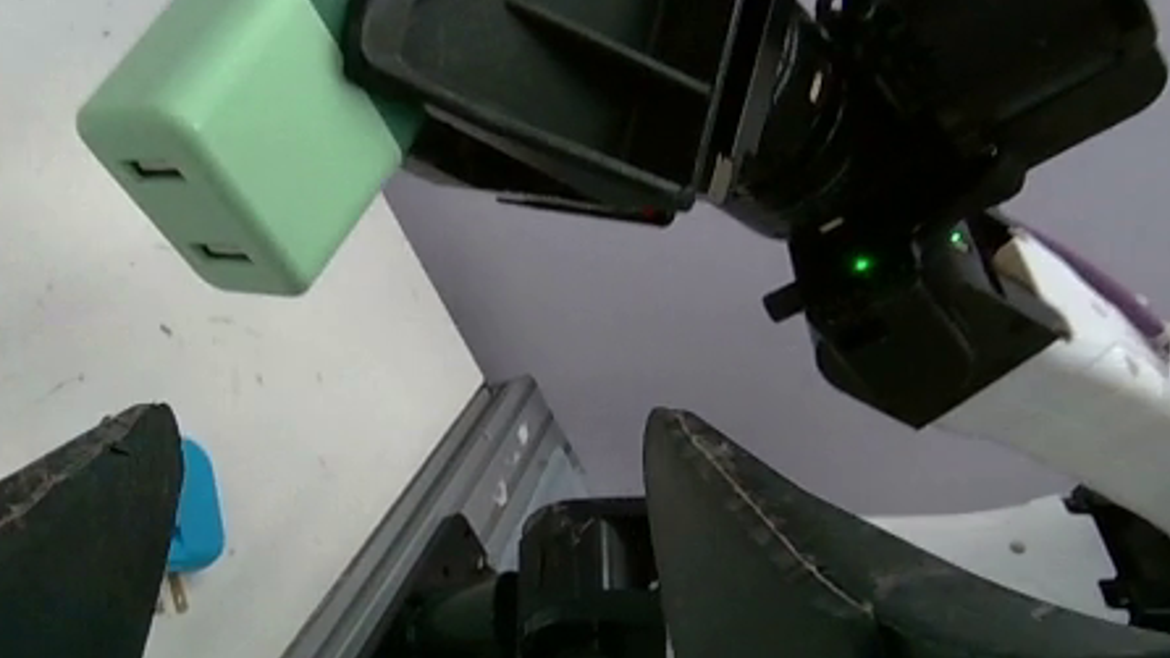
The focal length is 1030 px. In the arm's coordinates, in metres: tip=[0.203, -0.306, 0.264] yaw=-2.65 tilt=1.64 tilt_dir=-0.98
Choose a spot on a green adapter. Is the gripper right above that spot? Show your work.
Green adapter: pixel (250, 114)
Spot straight below the gripper: left of the picture
Gap right in the picture ≈ -0.041 m, ignoring height (the point only appears right of the landing spot because of the viewpoint)
Gap up in the picture ≈ 0.030 m
Picture right, in the arm's axes = (cos(yaw), sin(yaw)) = (cos(-2.65), sin(-2.65)) = (-0.882, -0.472)
Picture up, in the arm's axes = (-sin(yaw), cos(yaw)) = (0.472, -0.882)
Move = gap right × picture right + gap up × picture up = -0.041 × (-0.882, -0.472) + 0.030 × (0.472, -0.882) = (0.050, -0.007) m
Goal = tip + move = (0.203, -0.306) + (0.050, -0.007) = (0.253, -0.313) m
Distance to move = √(0.050² + (-0.007)²) = 0.050 m
Lined up (within 0.02 m)? 0.050 ≥ 0.02, so no
